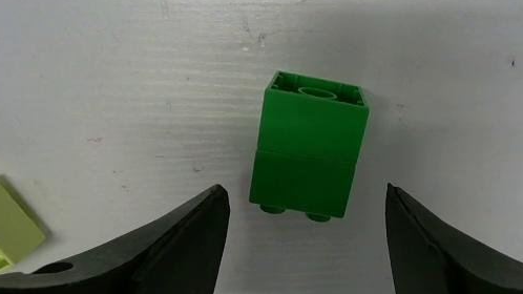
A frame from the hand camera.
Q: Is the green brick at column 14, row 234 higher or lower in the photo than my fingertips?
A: Lower.
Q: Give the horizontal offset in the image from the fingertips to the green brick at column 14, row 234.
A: Left: 11.2 centimetres.
